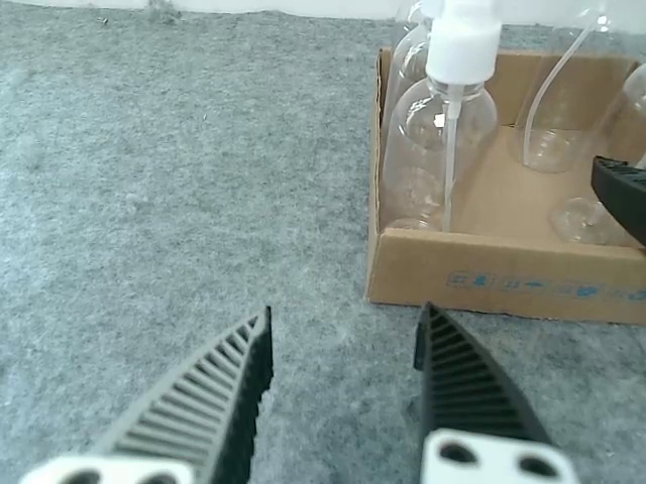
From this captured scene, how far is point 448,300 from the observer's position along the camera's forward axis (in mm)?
219

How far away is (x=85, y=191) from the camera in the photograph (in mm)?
292

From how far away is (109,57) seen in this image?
0.40m

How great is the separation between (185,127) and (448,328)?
272 mm

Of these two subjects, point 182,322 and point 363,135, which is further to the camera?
point 363,135

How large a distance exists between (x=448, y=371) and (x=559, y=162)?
0.25 m

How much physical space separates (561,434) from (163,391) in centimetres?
17.4

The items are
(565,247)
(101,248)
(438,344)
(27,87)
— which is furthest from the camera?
(27,87)

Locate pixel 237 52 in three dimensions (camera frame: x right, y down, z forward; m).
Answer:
(-0.073, -0.166, 0.395)

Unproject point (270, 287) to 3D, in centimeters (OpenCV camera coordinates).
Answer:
(-2.8, 2.3, 24.1)

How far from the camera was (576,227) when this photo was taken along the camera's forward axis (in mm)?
265

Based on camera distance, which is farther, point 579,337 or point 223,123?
point 223,123

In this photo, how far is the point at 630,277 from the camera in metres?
0.19

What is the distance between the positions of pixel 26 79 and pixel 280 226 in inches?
11.00

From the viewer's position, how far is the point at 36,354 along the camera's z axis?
22.1 centimetres

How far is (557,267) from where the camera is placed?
18.9 cm

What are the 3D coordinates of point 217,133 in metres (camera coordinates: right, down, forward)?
(-0.074, -0.079, 0.325)

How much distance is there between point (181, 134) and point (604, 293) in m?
0.28

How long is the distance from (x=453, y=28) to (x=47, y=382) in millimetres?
226

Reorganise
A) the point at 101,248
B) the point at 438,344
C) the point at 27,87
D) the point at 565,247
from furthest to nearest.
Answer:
1. the point at 27,87
2. the point at 101,248
3. the point at 565,247
4. the point at 438,344

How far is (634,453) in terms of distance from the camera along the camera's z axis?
187 millimetres

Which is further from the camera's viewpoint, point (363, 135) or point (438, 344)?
point (363, 135)

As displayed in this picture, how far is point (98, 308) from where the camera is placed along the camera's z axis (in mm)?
236
